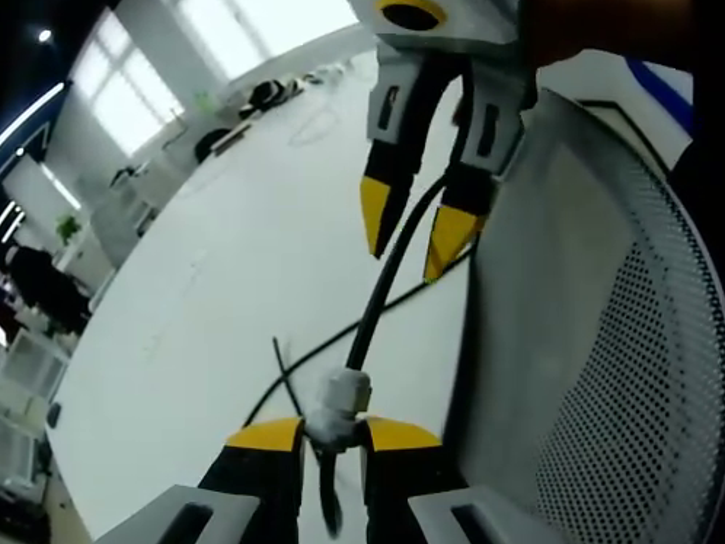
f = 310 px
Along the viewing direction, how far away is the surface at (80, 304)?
186.3cm
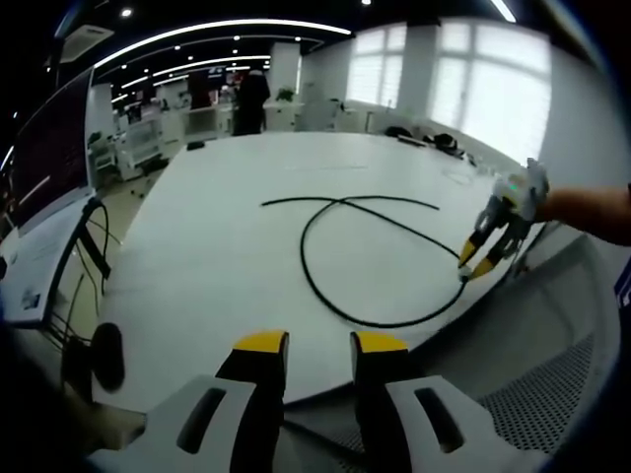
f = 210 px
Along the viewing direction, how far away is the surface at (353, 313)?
26.4cm
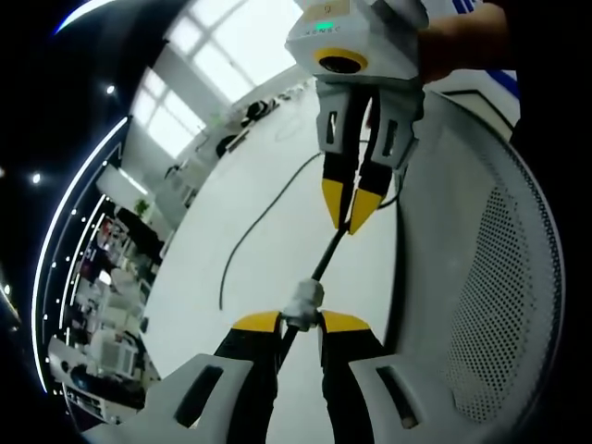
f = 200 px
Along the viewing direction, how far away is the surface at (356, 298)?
30.3cm
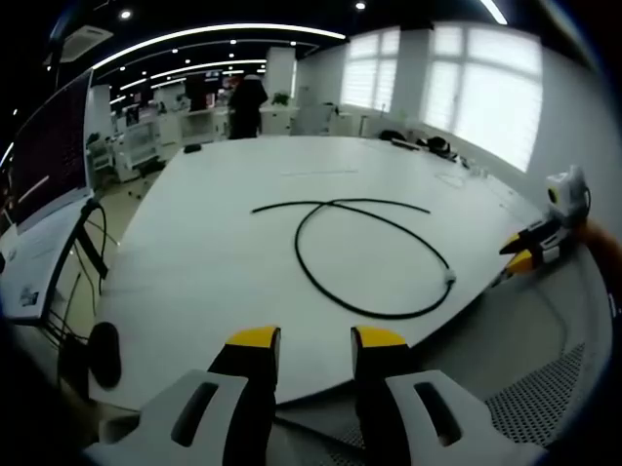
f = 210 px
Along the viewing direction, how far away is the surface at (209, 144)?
95.5cm
